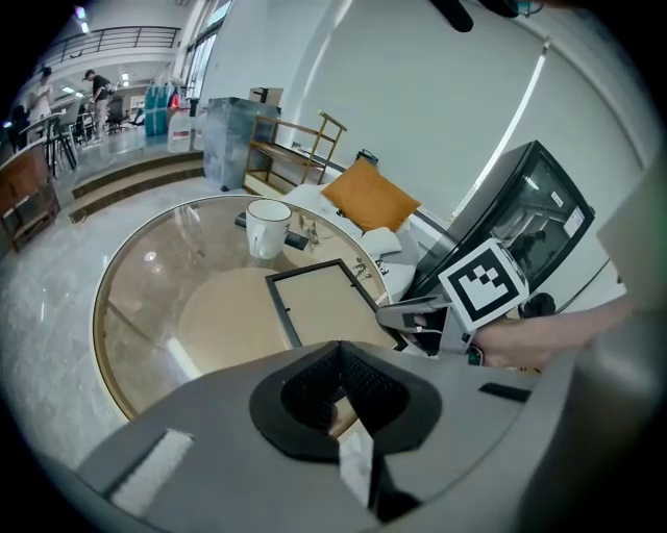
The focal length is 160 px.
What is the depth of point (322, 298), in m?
0.251
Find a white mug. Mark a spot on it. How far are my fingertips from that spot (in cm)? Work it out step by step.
Where the fingertips would meet: at (345, 336), depth ≈ 11.0 cm
White mug: at (268, 226), depth ≈ 23.0 cm
Forward = object depth - fingertip depth = 23.0 - 11.0 = 12.0 cm
Right of the fingertips ≈ -11.2 cm
Down from the fingertips ≈ -11.3 cm
Distance = sqrt(forward^2 + right^2 + down^2) = sqrt(12.0^2 + (-11.2)^2 + (-11.3)^2) = 19.9 cm
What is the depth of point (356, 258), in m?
0.441
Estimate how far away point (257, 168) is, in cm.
130.7
